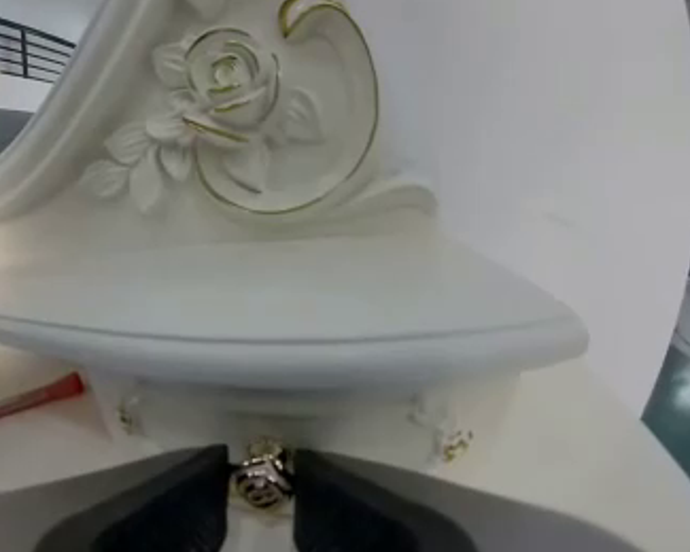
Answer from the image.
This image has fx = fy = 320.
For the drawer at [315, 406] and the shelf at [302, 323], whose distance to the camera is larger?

Farther: the drawer

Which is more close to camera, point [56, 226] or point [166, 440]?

Pretty sure it's point [166, 440].

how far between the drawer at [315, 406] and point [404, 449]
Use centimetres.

I get 3.8 centimeters.

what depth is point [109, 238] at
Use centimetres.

It's 19.7 centimeters away.

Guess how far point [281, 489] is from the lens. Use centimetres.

About 9.3 centimeters from the camera.

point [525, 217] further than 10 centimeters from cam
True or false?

True

